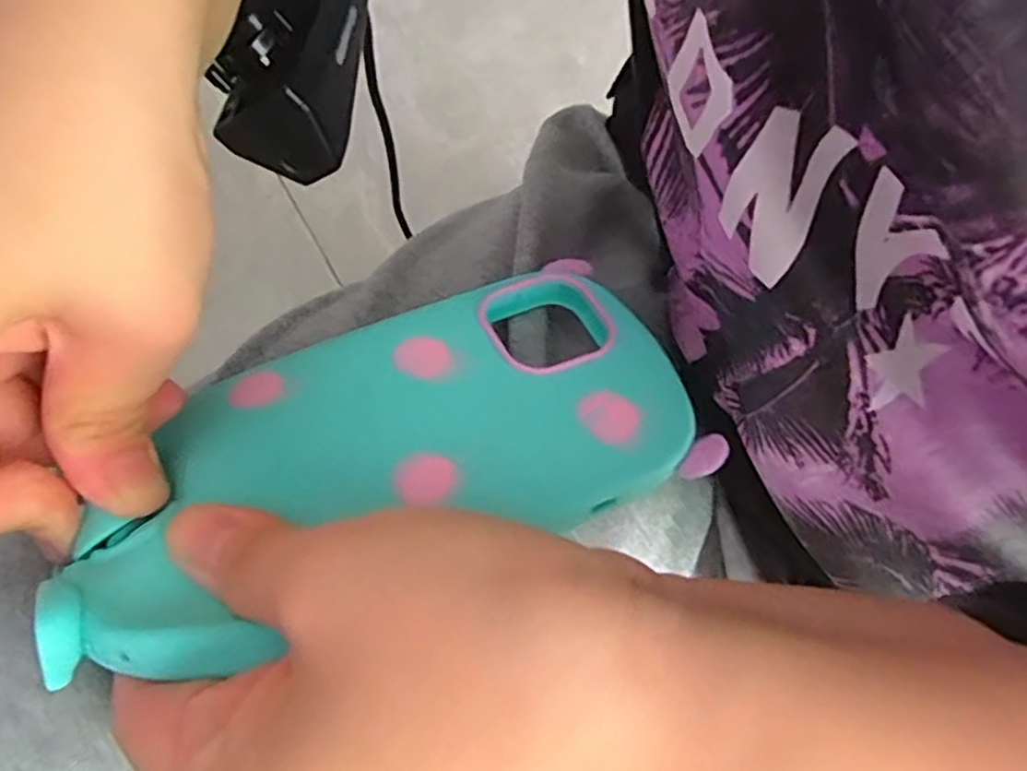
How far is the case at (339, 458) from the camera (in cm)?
18.3
